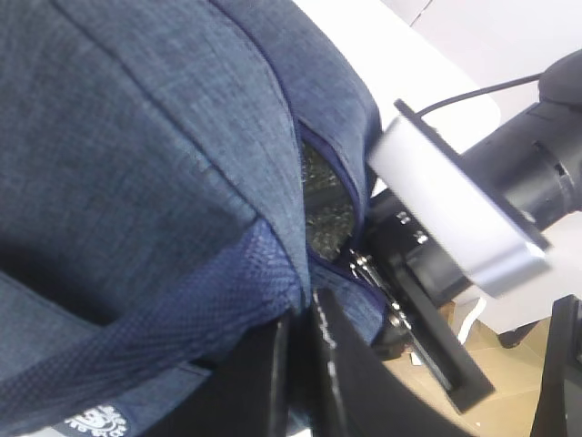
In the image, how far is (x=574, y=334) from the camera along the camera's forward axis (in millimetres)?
461

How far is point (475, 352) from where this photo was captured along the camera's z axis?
133.5 centimetres

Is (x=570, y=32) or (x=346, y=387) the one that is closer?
(x=346, y=387)

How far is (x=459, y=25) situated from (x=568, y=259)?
642 millimetres

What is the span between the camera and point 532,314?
1.278 meters

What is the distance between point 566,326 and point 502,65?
52.1 cm

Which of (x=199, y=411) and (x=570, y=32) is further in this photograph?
(x=570, y=32)

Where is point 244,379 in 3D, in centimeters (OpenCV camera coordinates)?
(-0.8, 3.0, 7.8)

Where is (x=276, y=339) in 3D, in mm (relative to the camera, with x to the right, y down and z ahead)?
(-3, 27, 89)

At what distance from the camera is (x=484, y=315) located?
1.362 meters

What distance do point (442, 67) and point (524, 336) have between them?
115.3cm

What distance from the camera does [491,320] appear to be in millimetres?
1363

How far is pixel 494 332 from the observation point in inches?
55.61

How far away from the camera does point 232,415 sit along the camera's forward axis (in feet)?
0.230

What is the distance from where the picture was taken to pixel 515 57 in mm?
801

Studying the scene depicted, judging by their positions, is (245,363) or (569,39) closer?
(245,363)
